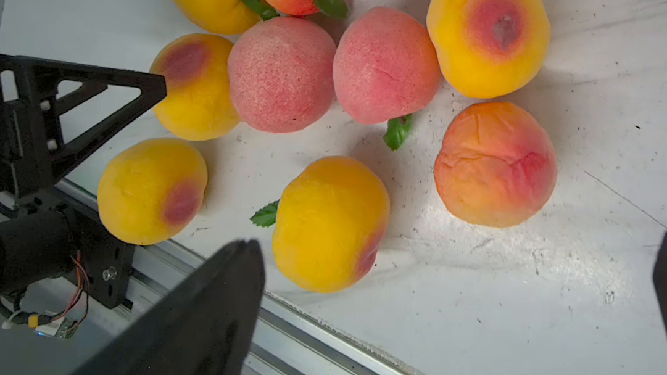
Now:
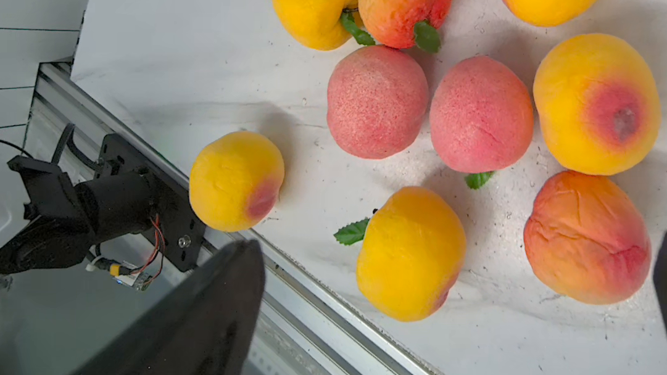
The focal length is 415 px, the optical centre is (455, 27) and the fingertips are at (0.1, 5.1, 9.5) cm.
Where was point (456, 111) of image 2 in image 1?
[352, 57]
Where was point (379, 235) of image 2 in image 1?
[290, 203]
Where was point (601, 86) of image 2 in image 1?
out of view
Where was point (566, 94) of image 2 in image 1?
[449, 14]
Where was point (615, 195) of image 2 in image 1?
[515, 113]
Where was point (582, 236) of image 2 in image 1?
[481, 155]
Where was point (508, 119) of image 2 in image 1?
[405, 57]
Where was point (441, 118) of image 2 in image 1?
[339, 69]
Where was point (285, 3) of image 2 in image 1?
out of view
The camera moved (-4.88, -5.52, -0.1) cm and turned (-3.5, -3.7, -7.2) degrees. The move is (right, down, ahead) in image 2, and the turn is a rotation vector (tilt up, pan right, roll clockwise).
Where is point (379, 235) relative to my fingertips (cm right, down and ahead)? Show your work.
In image 1: (290, 203)
Lens distortion: small
Without the rotation = (290, 203) rotated by (3.5, 3.7, 7.2) degrees = (305, 151)
Parallax in y = 151 - 235 = -84 px
Pixels from centre = 151 - 27 = 124 px
Depth = (focal length × move down - pixels from centre × move ahead) / parallax = (415 × (-5.52) - 124 × (-0.1)) / (-84) = (-2290.8 - (-12.4)) / (-84) = -2278.4 / (-84) = 27.1 cm
Right of the camera ≈ -5.0 cm
Down from the camera ≈ 12.7 cm
Offset = (right, down, depth) - fingertips = (-5.0, 12.7, 27.1) - (0.1, 5.1, 9.5) = (-5.1, 7.6, 17.6) cm
If I closed now, would that point be between the fingertips? no
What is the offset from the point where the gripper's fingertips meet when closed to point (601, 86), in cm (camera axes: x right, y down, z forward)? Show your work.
In image 1: out of view, so can't triangulate
Depth by eye ≈ 22.5 cm
Right of the camera ≈ 7.9 cm
Down from the camera ≈ 3.0 cm
Offset = (right, down, depth) - fingertips = (7.9, 3.0, 22.5) - (0.1, 5.1, 9.5) = (7.8, -2.1, 13.0) cm
If I closed now, would that point be between the fingertips? no
